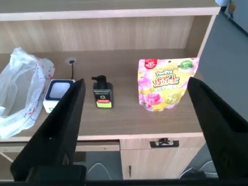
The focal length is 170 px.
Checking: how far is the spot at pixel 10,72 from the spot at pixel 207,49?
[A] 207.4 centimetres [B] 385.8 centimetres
A

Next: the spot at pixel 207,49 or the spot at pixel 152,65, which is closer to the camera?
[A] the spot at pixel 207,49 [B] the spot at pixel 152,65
B

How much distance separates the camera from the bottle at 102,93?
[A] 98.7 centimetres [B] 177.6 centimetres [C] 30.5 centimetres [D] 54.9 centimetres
D

